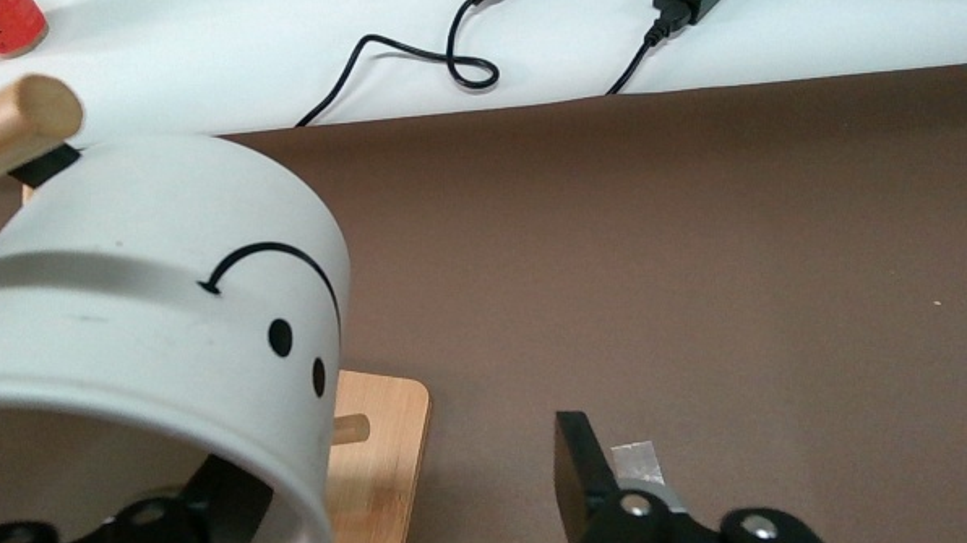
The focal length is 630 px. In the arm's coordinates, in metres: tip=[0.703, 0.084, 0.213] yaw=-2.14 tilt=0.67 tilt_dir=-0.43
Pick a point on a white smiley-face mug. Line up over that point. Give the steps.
White smiley-face mug: pixel (146, 324)
Where the gripper would land: (482, 527)
Error right in the picture ≈ -0.036 m
Error up in the picture ≈ 0.004 m
Picture right, in the arm's axes = (cos(yaw), sin(yaw)) = (cos(-2.14), sin(-2.14)) = (-0.539, -0.842)
Picture up, in the arm's axes = (-sin(yaw), cos(yaw)) = (0.842, -0.539)
Move = error right × picture right + error up × picture up = -0.036 × (-0.539, -0.842) + 0.004 × (0.842, -0.539) = (0.023, 0.028) m
Target = tip + move = (0.703, 0.084) + (0.023, 0.028) = (0.726, 0.112) m
Distance to move = √(0.023² + 0.028²) = 0.036 m
Lined up before the move (within 0.02 m)? 0.036 ≥ 0.02, so no
